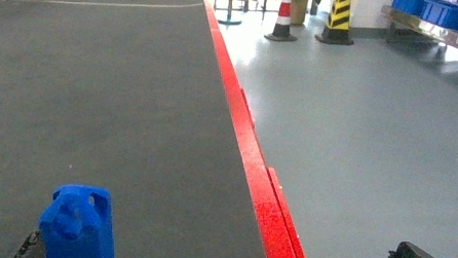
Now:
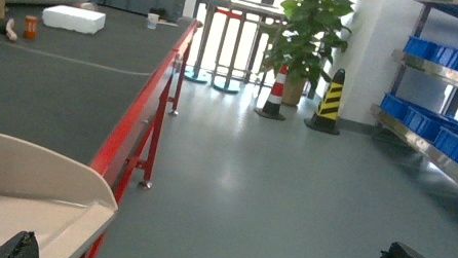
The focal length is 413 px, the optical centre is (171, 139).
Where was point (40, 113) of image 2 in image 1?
[135, 54]
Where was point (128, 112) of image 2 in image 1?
[212, 39]
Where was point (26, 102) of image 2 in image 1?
[113, 47]
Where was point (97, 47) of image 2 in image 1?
out of view
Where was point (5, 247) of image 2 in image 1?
on the gripper
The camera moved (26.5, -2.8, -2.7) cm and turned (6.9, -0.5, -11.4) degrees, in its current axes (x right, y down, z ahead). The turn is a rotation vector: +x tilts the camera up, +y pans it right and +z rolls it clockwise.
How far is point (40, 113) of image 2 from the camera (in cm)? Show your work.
Same point in image 1: (135, 54)
Lens distortion: small
Corrected for the turn = (135, 54) rotated by (-6.9, 0.5, 11.4) degrees = (152, 100)
Shift in x = 152 - 40 = 112 px
Pixels from centre = 152 - 171 = -19 px
Depth = (focal length × move right - pixels from centre × move ahead) / shift = (413 × 26.5 - (-19) × (-2.7)) / 112 = (10944.5 - 51.3) / 112 = 10893.2 / 112 = 97.3 cm
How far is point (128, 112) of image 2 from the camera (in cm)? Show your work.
Same point in image 1: (212, 39)
Lens distortion: small
Corrected for the turn = (212, 39) rotated by (-6.9, 0.5, 11.4) degrees = (228, 100)
Shift in x = 228 - 128 = 100 px
Pixels from centre = 228 - 171 = 57 px
Depth = (focal length × move right - pixels from centre × move ahead) / shift = (413 × 26.5 - 57 × (-2.7)) / 100 = (10944.5 - (-153.9)) / 100 = 11098.4 / 100 = 111.0 cm
